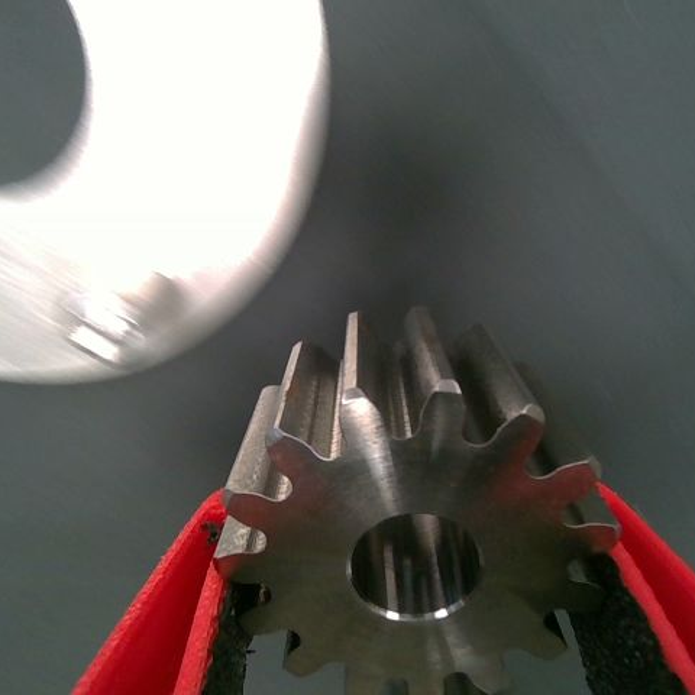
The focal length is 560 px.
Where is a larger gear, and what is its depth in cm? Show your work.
Position in the image: (396, 510)
Edge pixels: (242, 446), (582, 575)
Size in the image = √((582 − 242)² + (575 − 446)²) = 364 px
Actual size ≈ 4.7 cm
Depth = focal length × actual size ÷ size in the image = 560 × 4.7 ÷ 364 = 7.2 cm
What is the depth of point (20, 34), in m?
0.112
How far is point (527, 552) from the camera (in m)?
0.068
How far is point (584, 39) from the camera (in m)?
0.122
